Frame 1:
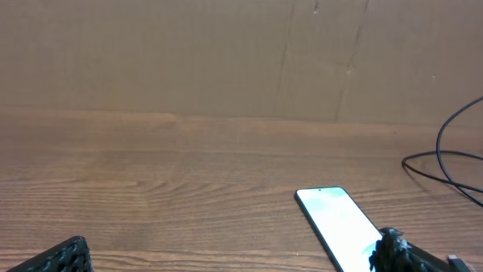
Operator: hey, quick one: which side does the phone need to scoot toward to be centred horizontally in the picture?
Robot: left
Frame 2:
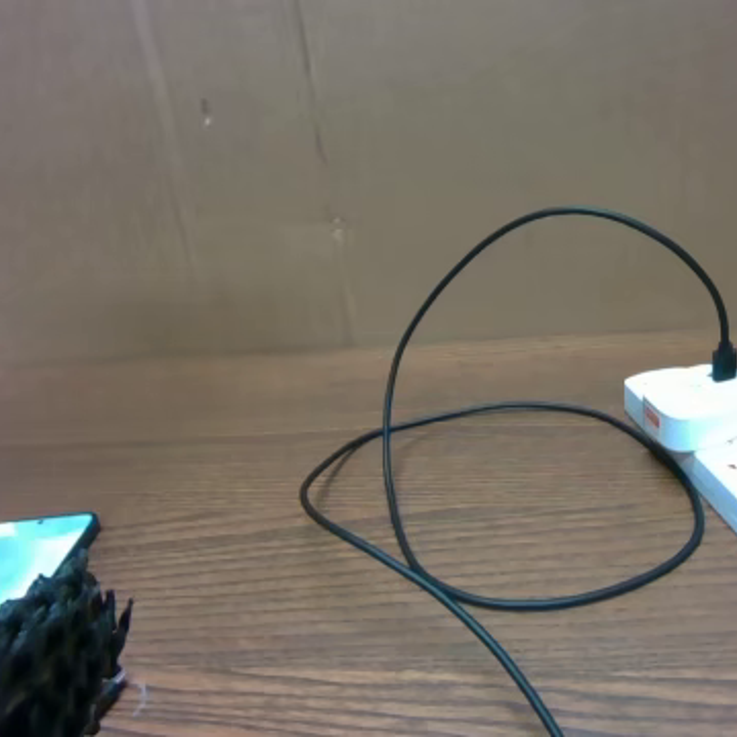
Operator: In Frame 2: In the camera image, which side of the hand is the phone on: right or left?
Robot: left
